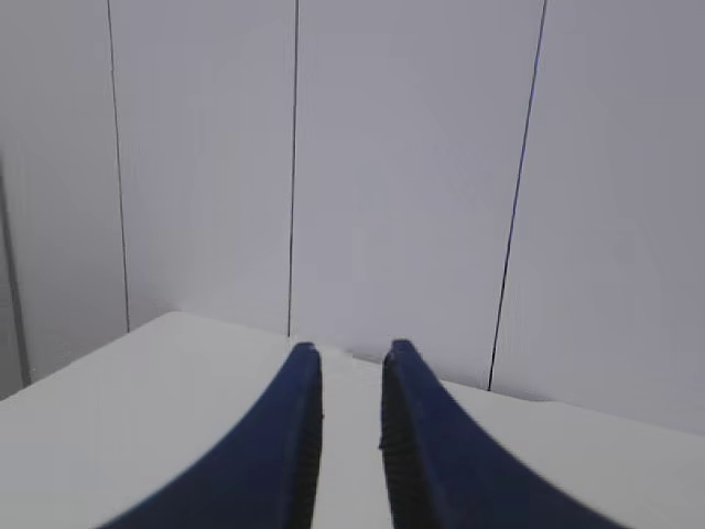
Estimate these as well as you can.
**For this image, determine the depth of the surface at [333, 21]. In meters, please.**
0.867 m.

**Work out how far the surface at [80, 66] is from the camera's viewpoint. In meters, please.**
1.097 m.

**Measure the straight-line distance from the surface at [231, 45] to the surface at [115, 368]. In meters, please.**
0.601 m.

**Find which of the surface at [115, 368] and the surface at [60, 482] lies farther from the camera.**
The surface at [115, 368].

**Say the depth of the surface at [231, 45]. In meters, please.**
0.952 m.

**What's the distance between the surface at [60, 482] and the surface at [147, 194], in meters?**
0.606 m.

**What's the range from the camera to the surface at [147, 194], in meters?**
1.134 m.

